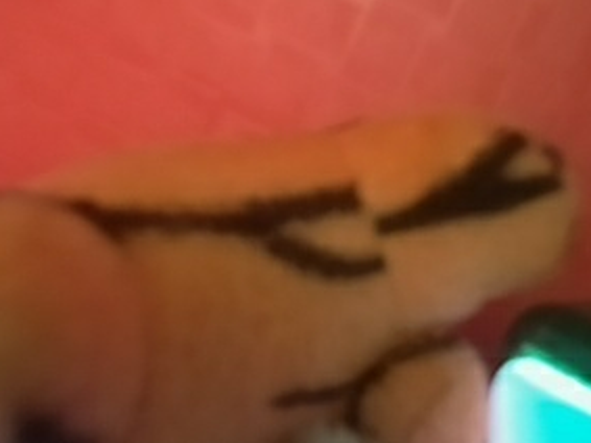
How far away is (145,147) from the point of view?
0.229 feet

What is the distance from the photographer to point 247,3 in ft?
0.23

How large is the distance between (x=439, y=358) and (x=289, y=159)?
1.9 centimetres

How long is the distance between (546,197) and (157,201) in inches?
1.13

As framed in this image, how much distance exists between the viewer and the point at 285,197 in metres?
0.05

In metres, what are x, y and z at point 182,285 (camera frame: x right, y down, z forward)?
(-0.007, 0.004, 0.045)

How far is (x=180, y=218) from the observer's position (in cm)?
4.7

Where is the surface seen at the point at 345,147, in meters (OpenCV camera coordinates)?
(0.004, -0.006, 0.054)

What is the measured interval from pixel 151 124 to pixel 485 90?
0.111 ft

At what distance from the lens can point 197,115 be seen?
70mm

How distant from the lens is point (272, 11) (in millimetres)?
69

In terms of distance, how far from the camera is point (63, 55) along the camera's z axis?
0.07 meters

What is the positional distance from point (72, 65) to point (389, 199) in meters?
0.04

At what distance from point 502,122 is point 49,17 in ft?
0.16

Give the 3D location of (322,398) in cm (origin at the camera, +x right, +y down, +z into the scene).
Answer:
(0.2, 1.3, 5.1)

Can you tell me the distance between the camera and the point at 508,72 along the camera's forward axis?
0.227 ft

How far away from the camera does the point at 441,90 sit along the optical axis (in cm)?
6.9

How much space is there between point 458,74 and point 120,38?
35 mm
